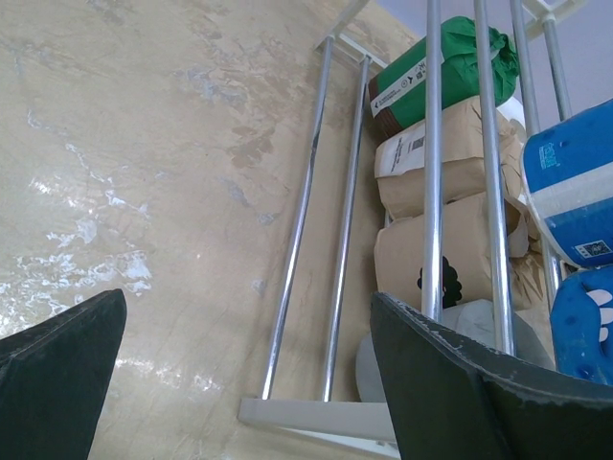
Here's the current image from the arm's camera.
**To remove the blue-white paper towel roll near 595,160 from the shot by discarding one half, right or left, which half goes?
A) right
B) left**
A) right

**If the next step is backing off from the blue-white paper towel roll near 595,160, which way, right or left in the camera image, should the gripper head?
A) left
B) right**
A) left

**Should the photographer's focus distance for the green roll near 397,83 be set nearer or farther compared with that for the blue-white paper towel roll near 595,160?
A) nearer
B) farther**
B) farther

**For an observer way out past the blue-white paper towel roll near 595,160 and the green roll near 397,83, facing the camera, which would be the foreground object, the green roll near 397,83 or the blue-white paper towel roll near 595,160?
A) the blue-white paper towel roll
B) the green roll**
B) the green roll

